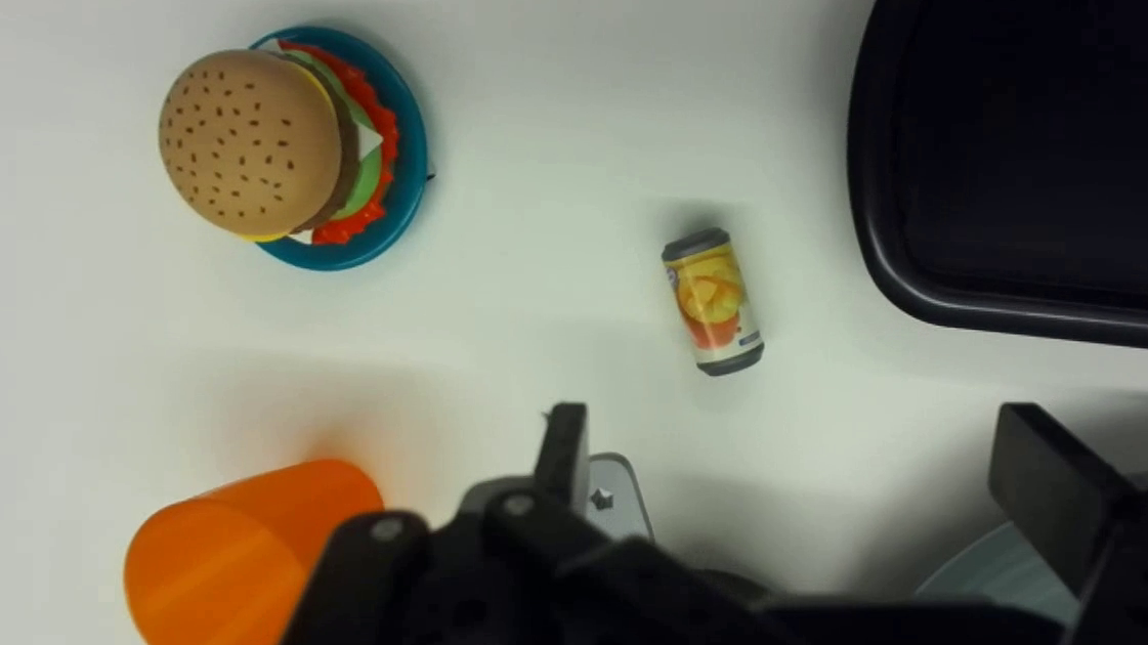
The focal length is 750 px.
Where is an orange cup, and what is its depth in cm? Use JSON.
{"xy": [226, 548], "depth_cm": 32.6}
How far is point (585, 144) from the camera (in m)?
0.303
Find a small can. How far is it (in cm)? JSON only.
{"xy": [700, 261], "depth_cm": 27.9}
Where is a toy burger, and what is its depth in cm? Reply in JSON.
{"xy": [291, 140], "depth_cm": 25.6}
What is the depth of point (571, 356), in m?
0.321
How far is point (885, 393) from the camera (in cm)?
30.4
